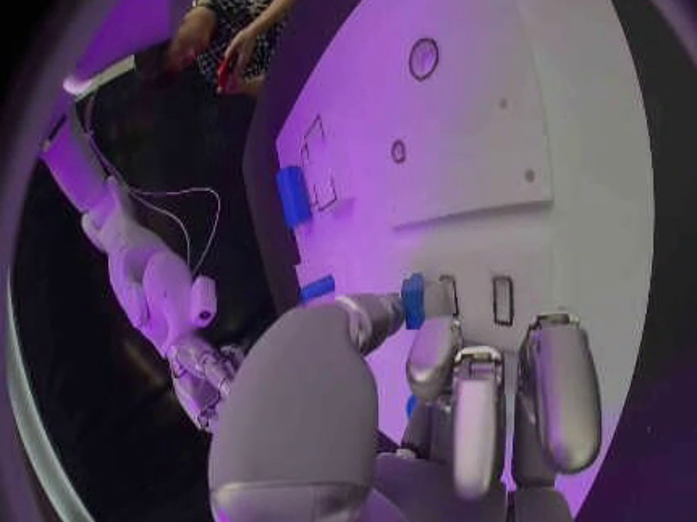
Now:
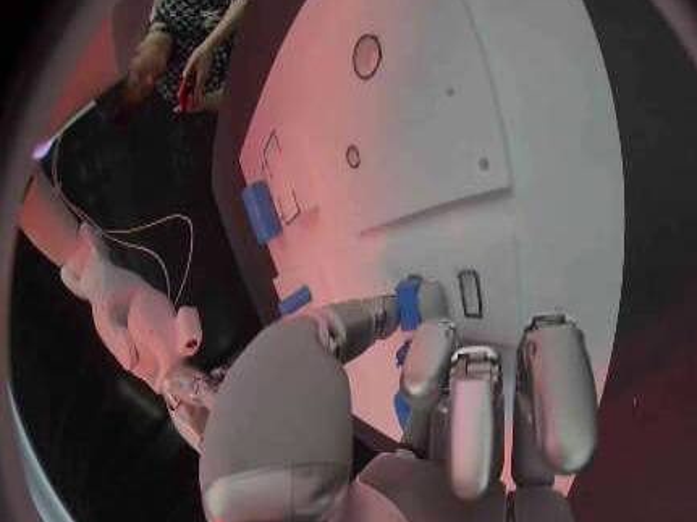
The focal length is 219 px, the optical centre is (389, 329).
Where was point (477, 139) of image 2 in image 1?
[524, 153]
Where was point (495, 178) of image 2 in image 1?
[538, 191]
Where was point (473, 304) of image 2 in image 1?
[504, 311]
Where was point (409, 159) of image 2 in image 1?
[457, 161]
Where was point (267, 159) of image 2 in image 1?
[308, 143]
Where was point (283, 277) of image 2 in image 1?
[308, 263]
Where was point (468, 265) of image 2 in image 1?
[503, 272]
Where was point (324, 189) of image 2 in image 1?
[364, 180]
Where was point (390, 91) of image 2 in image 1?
[444, 94]
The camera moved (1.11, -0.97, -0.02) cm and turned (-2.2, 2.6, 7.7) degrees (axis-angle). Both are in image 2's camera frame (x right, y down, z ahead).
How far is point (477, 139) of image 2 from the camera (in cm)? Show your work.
Same point in image 1: (524, 153)
Lens distortion: too large to triangulate
Depth by eye ≈ 7.8 cm
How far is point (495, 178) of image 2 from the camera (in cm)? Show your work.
Same point in image 1: (538, 191)
Lens distortion: too large to triangulate
Depth by eye ≈ 8.1 cm
